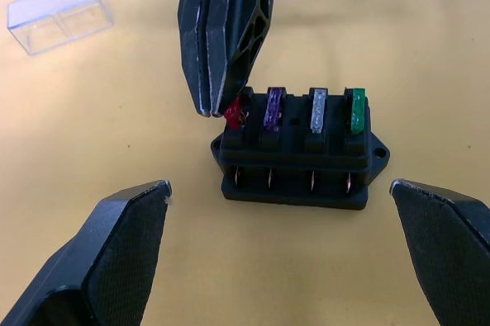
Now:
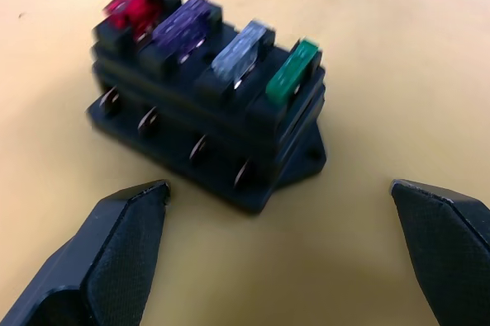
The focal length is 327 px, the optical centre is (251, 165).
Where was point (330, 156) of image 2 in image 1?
[391, 148]
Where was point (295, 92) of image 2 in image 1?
[362, 118]
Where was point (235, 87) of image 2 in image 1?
[324, 134]
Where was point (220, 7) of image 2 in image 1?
[283, 89]
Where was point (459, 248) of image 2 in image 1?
on the gripper
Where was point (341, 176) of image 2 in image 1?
[406, 157]
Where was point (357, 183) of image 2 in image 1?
[419, 157]
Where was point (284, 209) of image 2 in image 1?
[382, 196]
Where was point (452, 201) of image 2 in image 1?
on the gripper
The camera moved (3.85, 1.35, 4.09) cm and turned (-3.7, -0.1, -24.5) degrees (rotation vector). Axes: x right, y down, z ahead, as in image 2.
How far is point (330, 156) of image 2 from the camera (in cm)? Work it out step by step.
Same point in image 1: (391, 148)
Lens distortion: small
Corrected for the turn = (391, 148) rotated by (3.7, 0.1, 24.5) degrees = (390, 187)
Shift in x = 390 - 330 = 60 px
Pixels from centre = 390 - 251 = 139 px
Depth = (focal length * move right - pixels from centre * move ahead) / shift = (327 * 3.85 - 139 * 4.09) / 60 = (1258.95 - 568.51) / 60 = 690.44 / 60 = 11.5 cm
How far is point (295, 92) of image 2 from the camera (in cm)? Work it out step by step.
Same point in image 1: (362, 118)
Lens distortion: small
Corrected for the turn = (362, 118) rotated by (3.7, 0.1, 24.5) degrees = (377, 148)
Shift in x = 377 - 295 = 82 px
Pixels from centre = 377 - 251 = 126 px
Depth = (focal length * move right - pixels from centre * move ahead) / shift = (327 * 3.85 - 126 * 4.09) / 82 = (1258.95 - 515.34) / 82 = 743.61 / 82 = 9.1 cm
